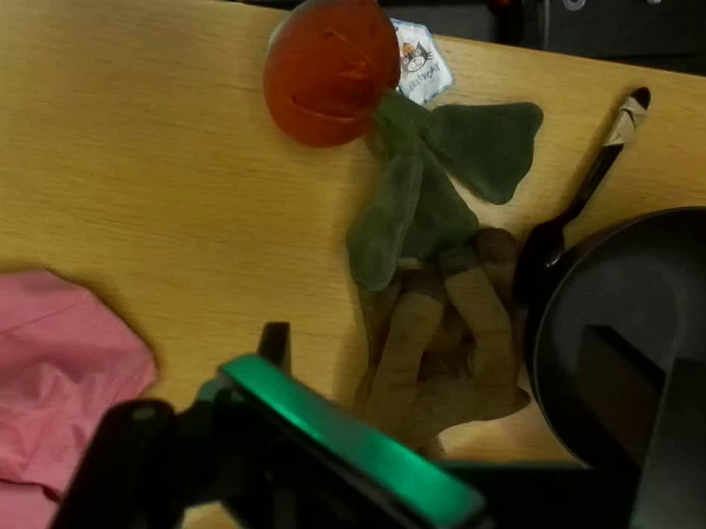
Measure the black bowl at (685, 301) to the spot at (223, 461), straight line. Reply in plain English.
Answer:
Around 37.0 cm.
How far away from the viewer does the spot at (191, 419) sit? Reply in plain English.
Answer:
Estimated at 10.8 cm.
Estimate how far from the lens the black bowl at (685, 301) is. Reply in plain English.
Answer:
37.8 cm from the camera.
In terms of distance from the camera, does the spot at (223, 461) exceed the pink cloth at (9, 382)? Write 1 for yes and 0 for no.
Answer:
0
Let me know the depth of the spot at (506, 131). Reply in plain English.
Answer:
I'd say 34.1 cm.
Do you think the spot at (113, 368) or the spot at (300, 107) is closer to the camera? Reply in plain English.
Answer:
The spot at (300, 107), by the look of it.
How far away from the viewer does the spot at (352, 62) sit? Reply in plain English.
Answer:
The camera is 29.1 cm from the spot at (352, 62).
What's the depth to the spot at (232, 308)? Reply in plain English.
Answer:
It's 36.2 cm away.
